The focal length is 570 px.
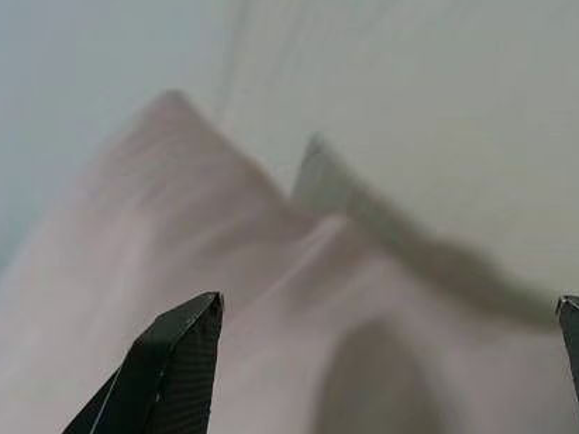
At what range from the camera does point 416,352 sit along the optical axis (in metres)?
0.132

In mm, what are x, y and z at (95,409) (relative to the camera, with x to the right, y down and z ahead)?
(-25, 25, 77)

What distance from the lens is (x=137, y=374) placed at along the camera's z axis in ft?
0.266

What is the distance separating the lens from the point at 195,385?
9.3 cm

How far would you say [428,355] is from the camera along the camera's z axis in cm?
13.1

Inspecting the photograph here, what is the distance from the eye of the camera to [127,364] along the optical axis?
8.2 cm

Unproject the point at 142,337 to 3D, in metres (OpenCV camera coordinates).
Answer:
(-0.022, 0.018, 0.089)

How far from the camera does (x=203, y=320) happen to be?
0.102 m

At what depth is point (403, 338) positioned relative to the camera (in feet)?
0.450

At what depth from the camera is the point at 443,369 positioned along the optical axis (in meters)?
0.127

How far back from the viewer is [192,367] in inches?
3.63
